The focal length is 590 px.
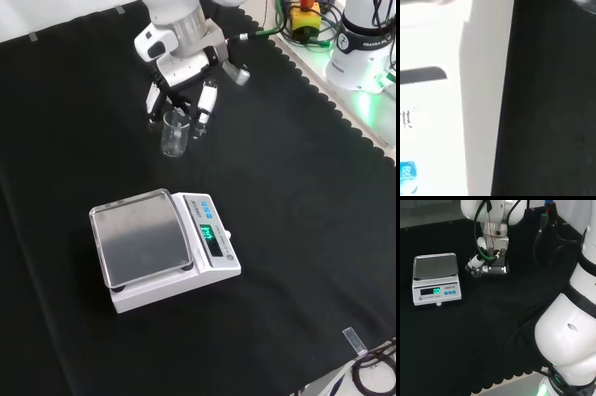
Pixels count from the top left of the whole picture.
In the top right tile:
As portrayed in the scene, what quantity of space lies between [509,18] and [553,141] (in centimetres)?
7.4

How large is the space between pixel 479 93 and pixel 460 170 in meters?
0.038

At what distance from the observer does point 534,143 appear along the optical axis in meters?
0.275

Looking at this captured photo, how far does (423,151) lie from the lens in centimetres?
24.4

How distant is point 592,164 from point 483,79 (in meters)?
0.061

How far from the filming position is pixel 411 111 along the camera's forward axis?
24.8 cm

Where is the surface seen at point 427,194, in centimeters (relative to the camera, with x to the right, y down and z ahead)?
(-2.7, 3.8, 24.1)

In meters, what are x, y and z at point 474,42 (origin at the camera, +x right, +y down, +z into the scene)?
(-0.010, -0.024, 0.263)

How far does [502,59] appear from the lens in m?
0.292

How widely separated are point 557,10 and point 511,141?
0.273ft

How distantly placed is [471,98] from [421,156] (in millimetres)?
31

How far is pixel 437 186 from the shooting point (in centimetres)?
24.0

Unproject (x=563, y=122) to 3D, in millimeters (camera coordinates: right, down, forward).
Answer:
(30, 11, 276)

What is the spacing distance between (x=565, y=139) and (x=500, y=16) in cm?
7.2

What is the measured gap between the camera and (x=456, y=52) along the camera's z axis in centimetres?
24.7

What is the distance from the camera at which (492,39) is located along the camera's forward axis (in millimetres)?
282

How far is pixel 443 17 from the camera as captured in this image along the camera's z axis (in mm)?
260

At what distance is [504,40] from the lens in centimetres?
29.9
